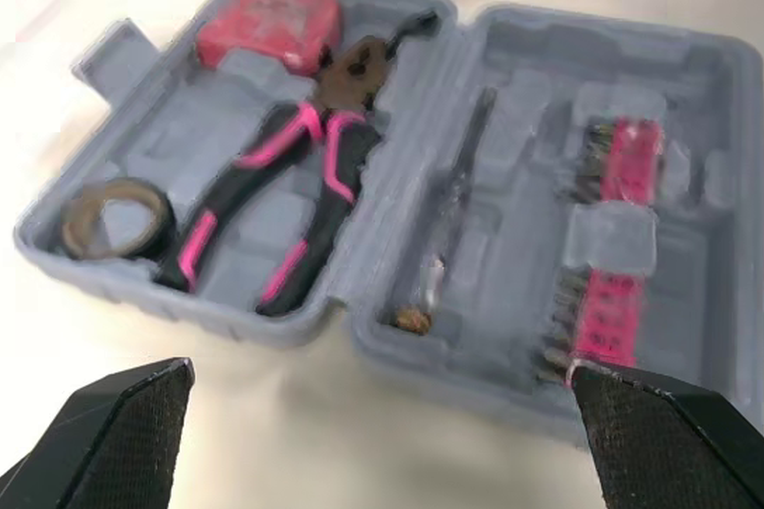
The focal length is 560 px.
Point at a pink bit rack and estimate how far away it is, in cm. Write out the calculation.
Pixel: (608, 321)
Endpoints: (579, 313), (639, 322)
Span in the image = √((639 − 579)² + (322 − 313)²) = 61 px
Physical span ≈ 1.8 cm
Depth = focal length × physical span / span in the image = 560 × 1.8 / 61 = 16.5 cm
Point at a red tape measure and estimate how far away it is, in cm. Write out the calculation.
Pixel: (268, 27)
Endpoints: (197, 37), (339, 37)
Span in the image = 339 − 197 = 142 px
Physical span ≈ 6.7 cm
Depth = focal length × physical span / span in the image = 560 × 6.7 / 142 = 26.4 cm
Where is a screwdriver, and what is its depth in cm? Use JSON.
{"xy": [461, 182], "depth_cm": 21.1}
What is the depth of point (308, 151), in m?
0.23
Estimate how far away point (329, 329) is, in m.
0.19
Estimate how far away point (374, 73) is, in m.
0.24
